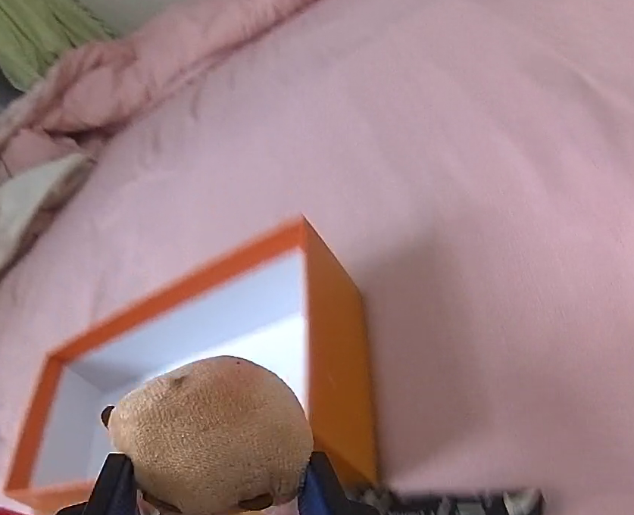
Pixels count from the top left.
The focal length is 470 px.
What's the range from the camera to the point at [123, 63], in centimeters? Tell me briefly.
The scene depth at the point at [123, 63] is 110.5 centimeters.

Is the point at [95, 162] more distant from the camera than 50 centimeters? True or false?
True

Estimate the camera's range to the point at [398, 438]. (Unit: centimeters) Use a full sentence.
Judging by eye, the point at [398, 438] is 20.5 centimeters from the camera.

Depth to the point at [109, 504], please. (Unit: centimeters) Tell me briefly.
The point at [109, 504] sits 7.8 centimeters from the camera.

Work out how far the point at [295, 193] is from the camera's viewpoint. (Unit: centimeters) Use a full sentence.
In camera coordinates, the point at [295, 193] has a depth of 40.3 centimeters.

